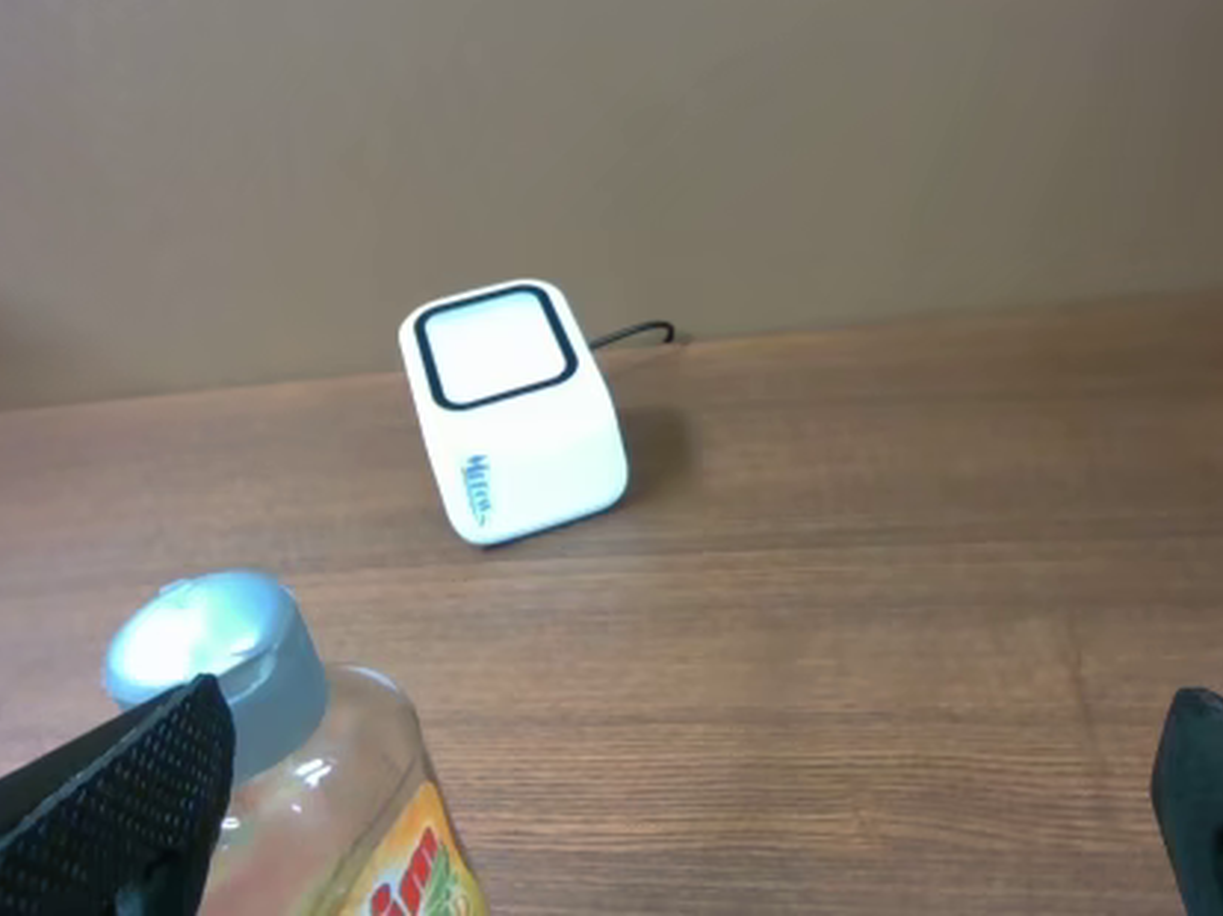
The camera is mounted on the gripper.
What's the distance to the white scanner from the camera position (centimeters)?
45.1 cm
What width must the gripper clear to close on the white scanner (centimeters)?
8.8 cm
